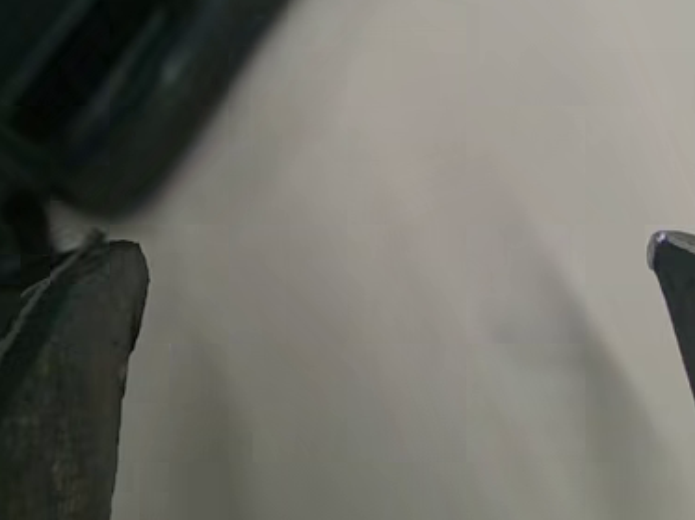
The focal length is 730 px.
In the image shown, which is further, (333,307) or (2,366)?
(333,307)

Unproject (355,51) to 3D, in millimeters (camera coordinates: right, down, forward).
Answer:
(1, -47, 161)

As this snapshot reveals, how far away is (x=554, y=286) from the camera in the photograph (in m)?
0.137

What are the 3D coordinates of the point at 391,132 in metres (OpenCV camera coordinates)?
(0.009, -0.027, 0.153)

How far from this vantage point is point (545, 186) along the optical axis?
0.142 m

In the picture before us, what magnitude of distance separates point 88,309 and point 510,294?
0.085 metres

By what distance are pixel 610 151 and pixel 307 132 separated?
0.207ft

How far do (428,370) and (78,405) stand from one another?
7.8cm

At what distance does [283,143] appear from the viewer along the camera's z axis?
15.9 centimetres

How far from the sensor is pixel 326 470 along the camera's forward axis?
0.451 ft

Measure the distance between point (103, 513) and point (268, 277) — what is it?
0.076 m

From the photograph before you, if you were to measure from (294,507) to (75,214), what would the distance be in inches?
2.93

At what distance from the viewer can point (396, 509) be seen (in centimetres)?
13.3

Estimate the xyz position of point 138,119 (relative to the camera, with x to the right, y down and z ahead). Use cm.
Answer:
(-4.3, -2.9, 14.5)

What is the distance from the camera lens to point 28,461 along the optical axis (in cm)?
6.2

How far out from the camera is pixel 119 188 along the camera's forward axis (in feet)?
0.493

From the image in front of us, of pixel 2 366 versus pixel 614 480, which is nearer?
pixel 2 366

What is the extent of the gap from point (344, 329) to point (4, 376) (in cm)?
8.8

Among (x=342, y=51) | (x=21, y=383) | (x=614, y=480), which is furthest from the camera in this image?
(x=342, y=51)

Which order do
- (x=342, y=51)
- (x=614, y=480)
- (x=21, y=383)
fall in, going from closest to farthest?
(x=21, y=383), (x=614, y=480), (x=342, y=51)

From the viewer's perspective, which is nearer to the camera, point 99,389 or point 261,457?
point 99,389

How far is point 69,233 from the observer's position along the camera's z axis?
0.153 metres

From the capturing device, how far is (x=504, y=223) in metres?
0.143
